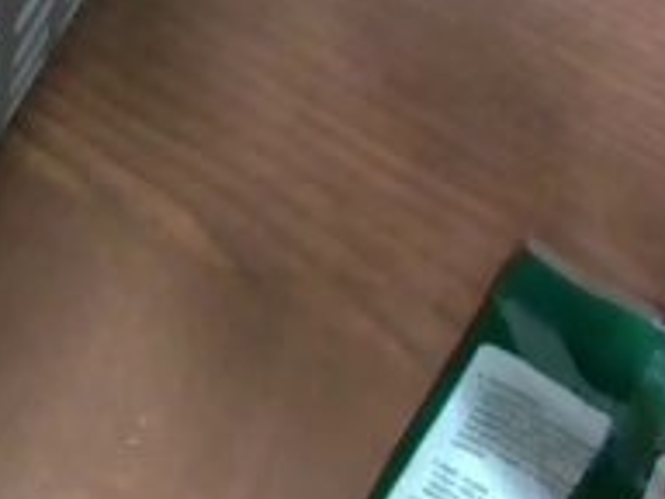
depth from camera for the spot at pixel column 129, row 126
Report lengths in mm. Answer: 426
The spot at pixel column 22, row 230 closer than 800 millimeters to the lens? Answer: yes
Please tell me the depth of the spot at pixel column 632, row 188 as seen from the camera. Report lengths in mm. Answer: 461
